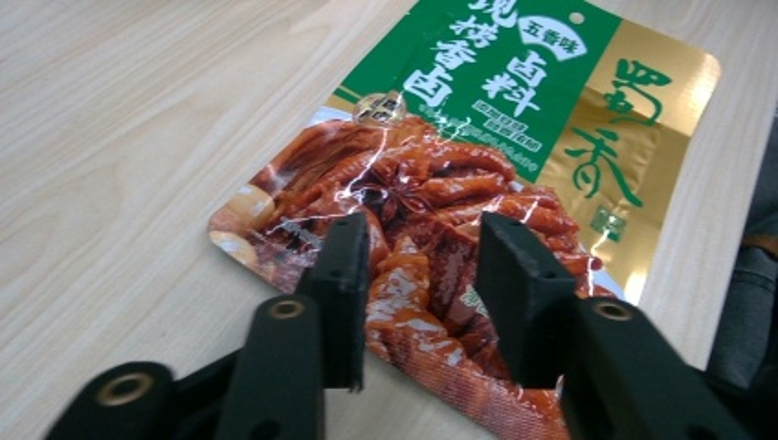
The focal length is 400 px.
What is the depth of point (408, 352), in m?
0.14
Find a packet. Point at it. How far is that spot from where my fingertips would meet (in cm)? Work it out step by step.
Where the fingertips would meet: pixel (423, 246), depth ≈ 11.4 cm
Packet: pixel (514, 110), depth ≈ 19.5 cm
Forward = object depth - fingertip depth = 19.5 - 11.4 = 8.1 cm
Right of the fingertips ≈ 5.2 cm
Down from the fingertips ≈ -6.1 cm
Straight-line distance = √(forward² + right² + down²) = √(8.1² + 5.2² + (-6.1)²) = 11.4 cm
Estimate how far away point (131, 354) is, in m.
0.14
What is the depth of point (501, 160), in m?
0.18
